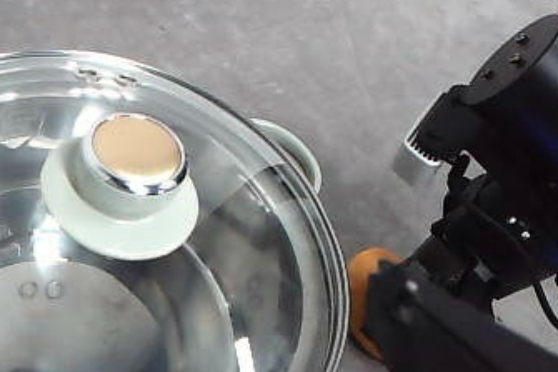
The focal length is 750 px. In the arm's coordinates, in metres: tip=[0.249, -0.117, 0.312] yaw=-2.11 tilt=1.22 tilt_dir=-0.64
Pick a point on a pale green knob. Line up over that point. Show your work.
Pale green knob: at (119, 182)
Where the gripper would land: below the image
Offset right in the image: about 0.007 m
Offset up in the image: about 0.130 m
Image right, in the arm's axes = (cos(yaw), sin(yaw)) = (cos(-2.11), sin(-2.11)) = (-0.513, -0.858)
Image up, in the arm's axes = (-sin(yaw), cos(yaw)) = (0.858, -0.513)
Move = offset right * image right + offset up * image up = 0.007 * (-0.513, -0.858) + 0.130 * (0.858, -0.513) = (0.108, -0.073) m
Goal = tip + move = (0.249, -0.117) + (0.108, -0.073) = (0.357, -0.190) m
Length of the move = sqrt(0.108^2 + (-0.073)^2) = 0.130 m
Already lined up (within 0.02 m)? 0.130 >= 0.02, so no
